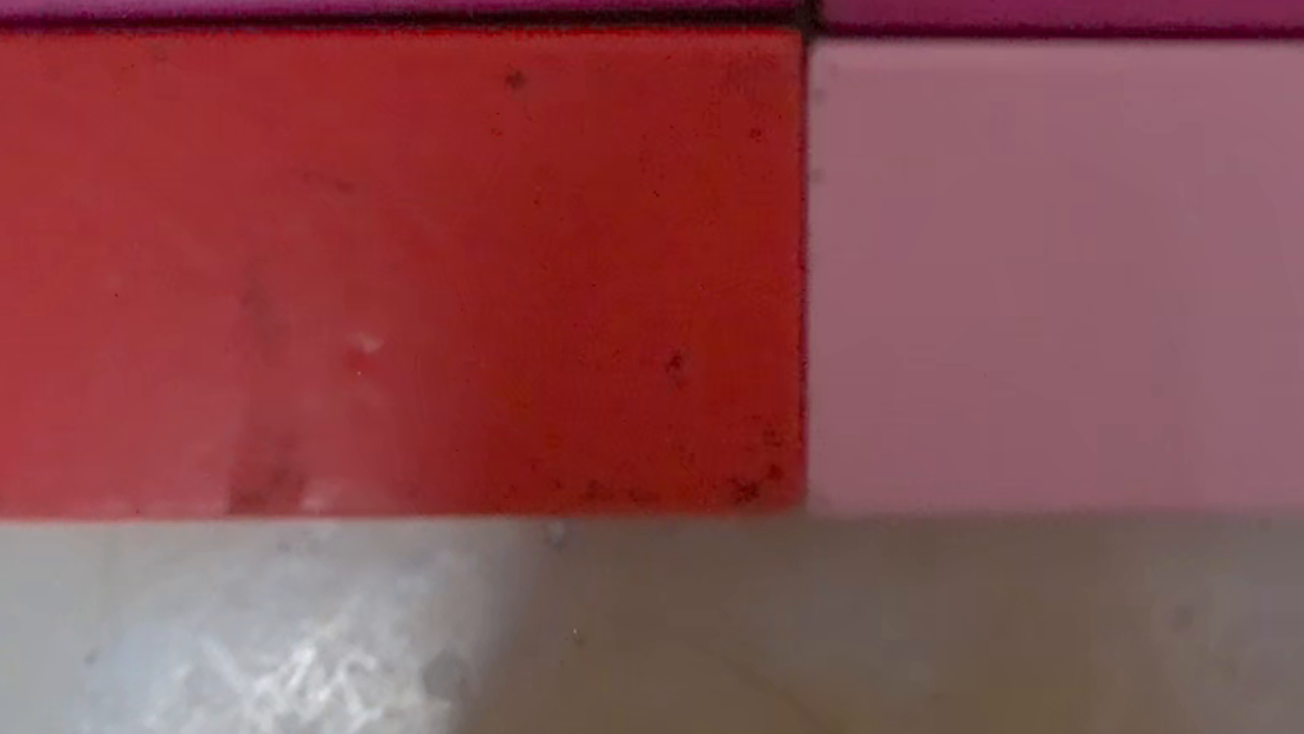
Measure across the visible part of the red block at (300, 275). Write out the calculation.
Physical size ≈ 2.9 cm
Opposite edges: (300, 31), (300, 514)
Apparent size = 514 − 31 = 483 px
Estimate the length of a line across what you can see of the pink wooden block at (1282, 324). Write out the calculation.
Physical size ≈ 2.9 cm
Opposite edges: (1282, 44), (1282, 509)
Apparent size = 509 − 44 = 465 px
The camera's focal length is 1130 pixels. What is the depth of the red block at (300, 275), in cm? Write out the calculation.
Distance from the camera = focal length × physical size / apparent size = 1130 × 2.9 / 483 = 6.8 cm
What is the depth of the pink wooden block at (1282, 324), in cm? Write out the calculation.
Distance from the camera = focal length × physical size / apparent size = 1130 × 2.9 / 465 = 7.0 cm
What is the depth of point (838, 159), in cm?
7.0
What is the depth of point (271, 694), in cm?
9.4
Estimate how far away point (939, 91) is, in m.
0.070
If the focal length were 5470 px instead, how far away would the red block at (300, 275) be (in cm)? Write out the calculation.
Distance from the camera = focal length × physical size / apparent size = 5470 × 2.9 / 483 = 32.8 cm
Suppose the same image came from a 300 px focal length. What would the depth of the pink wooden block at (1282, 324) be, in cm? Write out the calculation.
Distance from the camera = focal length × physical size / apparent size = 300 × 2.9 / 465 = 1.9 cm
